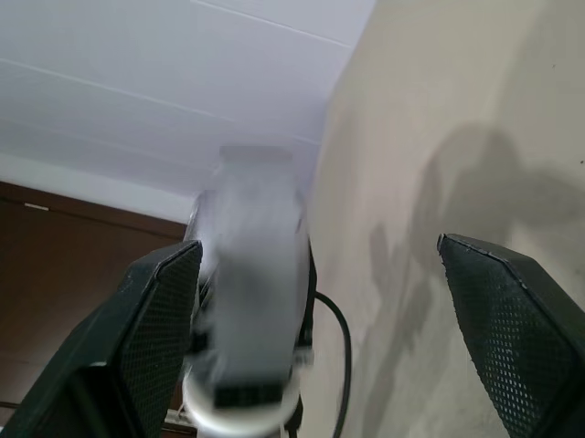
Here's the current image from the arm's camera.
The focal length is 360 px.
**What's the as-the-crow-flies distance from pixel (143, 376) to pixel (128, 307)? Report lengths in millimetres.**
13

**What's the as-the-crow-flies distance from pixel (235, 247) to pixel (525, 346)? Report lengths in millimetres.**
78

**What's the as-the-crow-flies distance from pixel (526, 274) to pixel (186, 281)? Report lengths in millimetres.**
74

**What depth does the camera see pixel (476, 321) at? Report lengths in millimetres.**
82

